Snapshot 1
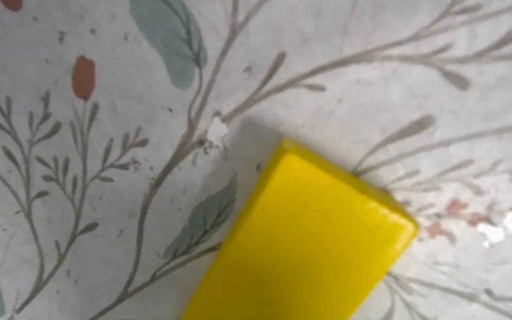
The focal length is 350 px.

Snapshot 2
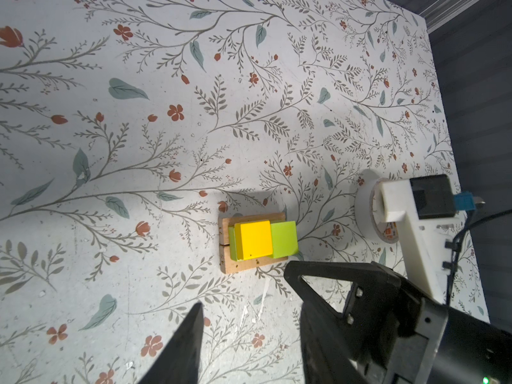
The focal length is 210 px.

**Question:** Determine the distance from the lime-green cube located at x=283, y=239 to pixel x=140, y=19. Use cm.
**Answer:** 24.5

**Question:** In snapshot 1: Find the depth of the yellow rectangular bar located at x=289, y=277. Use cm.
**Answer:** 7.9

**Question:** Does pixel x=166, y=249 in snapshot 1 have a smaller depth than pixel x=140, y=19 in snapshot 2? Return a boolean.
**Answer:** true

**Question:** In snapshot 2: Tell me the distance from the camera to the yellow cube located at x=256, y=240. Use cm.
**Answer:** 19.3

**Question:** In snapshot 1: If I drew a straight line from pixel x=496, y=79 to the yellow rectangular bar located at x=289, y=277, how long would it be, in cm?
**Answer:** 5.5

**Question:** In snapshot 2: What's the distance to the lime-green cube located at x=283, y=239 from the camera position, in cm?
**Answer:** 20.6

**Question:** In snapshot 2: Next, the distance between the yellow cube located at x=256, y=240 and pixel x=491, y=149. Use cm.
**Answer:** 60.9

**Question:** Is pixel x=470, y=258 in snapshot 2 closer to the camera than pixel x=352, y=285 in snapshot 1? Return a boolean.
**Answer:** false

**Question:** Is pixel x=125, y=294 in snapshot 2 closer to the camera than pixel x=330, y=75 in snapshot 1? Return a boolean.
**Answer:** false

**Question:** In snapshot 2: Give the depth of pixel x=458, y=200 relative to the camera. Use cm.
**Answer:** 16.7

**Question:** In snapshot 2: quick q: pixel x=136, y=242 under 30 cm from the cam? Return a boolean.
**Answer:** true

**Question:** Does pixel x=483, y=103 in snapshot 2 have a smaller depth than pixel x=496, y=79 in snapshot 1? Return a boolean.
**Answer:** false

